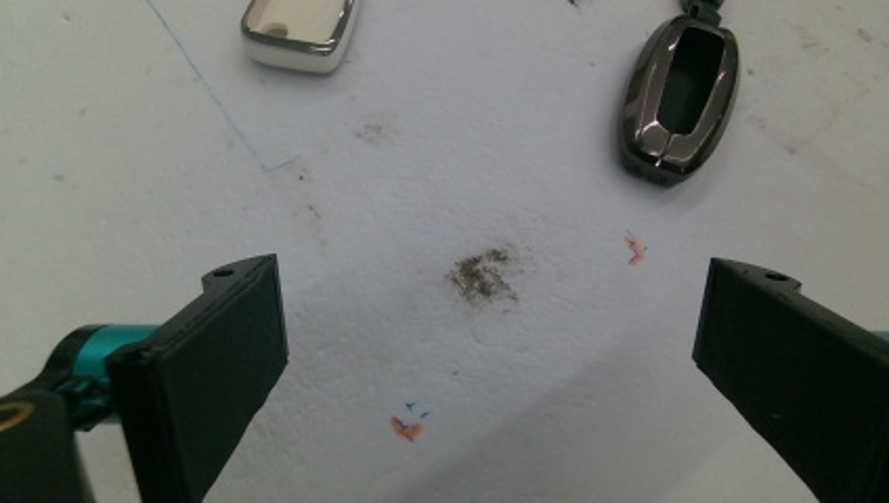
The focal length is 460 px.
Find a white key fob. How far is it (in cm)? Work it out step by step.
Pixel: (294, 30)
Edge pixels: (242, 36), (349, 36)
Apparent span = 349 - 242 = 107 px
Physical span: about 4.2 cm
Depth = focal length * physical span / apparent span = 460 * 4.2 / 107 = 18.1 cm
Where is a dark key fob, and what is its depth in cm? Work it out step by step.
Pixel: (684, 80)
Edge pixels: (634, 73), (732, 106)
Apparent span = sqrt((732 - 634)^2 + (106 - 73)^2) = 103 px
Physical span: about 3.9 cm
Depth = focal length * physical span / apparent span = 460 * 3.9 / 103 = 17.4 cm
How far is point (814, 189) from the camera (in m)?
0.180
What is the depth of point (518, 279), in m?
0.155
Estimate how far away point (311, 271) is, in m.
0.151
